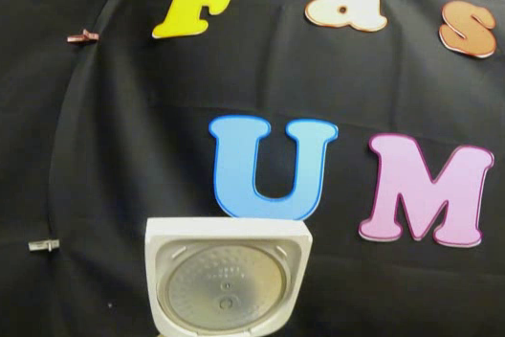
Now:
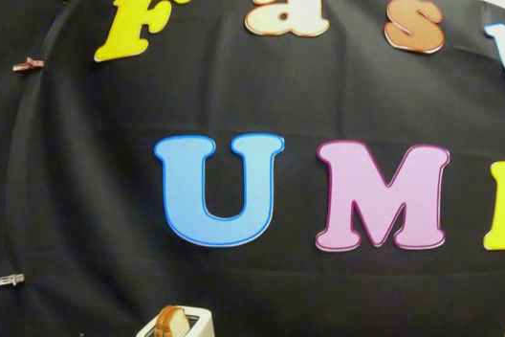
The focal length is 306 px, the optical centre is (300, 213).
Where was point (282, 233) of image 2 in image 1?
[327, 218]
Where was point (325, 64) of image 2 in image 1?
[382, 59]
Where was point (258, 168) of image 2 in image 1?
[311, 154]
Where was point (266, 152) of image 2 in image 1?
[319, 139]
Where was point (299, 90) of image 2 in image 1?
[356, 82]
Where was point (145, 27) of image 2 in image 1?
[205, 8]
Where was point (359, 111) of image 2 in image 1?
[411, 107]
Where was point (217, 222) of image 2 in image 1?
[265, 202]
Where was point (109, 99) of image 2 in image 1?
[165, 75]
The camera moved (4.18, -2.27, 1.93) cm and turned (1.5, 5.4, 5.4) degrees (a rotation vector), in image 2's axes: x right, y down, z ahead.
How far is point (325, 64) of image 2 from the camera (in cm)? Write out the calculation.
Same point in image 1: (382, 59)
Lens distortion: too large to triangulate
Depth by eye ≈ 70.6 cm
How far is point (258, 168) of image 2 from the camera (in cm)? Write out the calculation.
Same point in image 1: (311, 154)
Lens distortion: too large to triangulate
Depth by eye ≈ 70.6 cm
